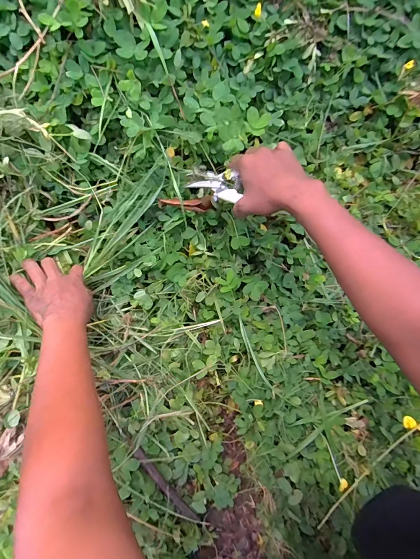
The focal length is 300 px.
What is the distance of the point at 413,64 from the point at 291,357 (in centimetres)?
54.8

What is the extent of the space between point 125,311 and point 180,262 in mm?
123

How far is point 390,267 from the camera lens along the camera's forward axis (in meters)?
0.296

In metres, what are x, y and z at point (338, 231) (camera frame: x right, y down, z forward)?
(0.137, -0.051, 0.319)

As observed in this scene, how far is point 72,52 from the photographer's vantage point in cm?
43.7

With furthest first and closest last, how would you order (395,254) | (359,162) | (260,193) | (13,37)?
1. (359,162)
2. (13,37)
3. (260,193)
4. (395,254)

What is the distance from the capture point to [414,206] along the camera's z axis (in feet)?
1.876

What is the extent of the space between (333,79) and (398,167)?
21.4 cm

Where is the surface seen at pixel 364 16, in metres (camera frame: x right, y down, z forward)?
(0.268, -0.456, 0.521)

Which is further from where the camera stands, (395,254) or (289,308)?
(289,308)

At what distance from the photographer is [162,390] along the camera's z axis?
46.1 cm

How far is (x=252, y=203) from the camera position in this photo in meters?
0.375

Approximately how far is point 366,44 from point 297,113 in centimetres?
16.7

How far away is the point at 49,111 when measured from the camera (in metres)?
0.435

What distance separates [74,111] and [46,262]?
239mm

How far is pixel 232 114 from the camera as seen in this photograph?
428 millimetres

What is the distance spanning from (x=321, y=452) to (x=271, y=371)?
5.20 inches

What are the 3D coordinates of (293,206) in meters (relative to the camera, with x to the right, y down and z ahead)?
(0.095, -0.083, 0.341)

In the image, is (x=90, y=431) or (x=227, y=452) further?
(x=227, y=452)

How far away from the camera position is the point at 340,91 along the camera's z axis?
0.572 metres

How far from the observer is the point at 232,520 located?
1.509ft

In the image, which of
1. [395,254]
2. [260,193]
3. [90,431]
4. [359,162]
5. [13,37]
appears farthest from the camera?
[359,162]

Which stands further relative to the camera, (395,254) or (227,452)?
(227,452)
